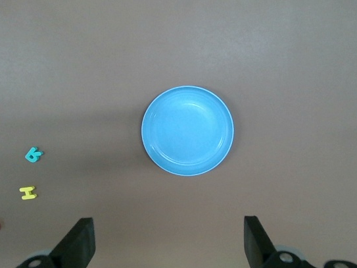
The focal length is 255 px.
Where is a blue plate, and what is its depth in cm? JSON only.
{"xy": [188, 131], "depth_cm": 56.2}
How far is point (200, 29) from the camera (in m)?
0.521
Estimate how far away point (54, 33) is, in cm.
52.6
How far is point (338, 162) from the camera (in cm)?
57.4
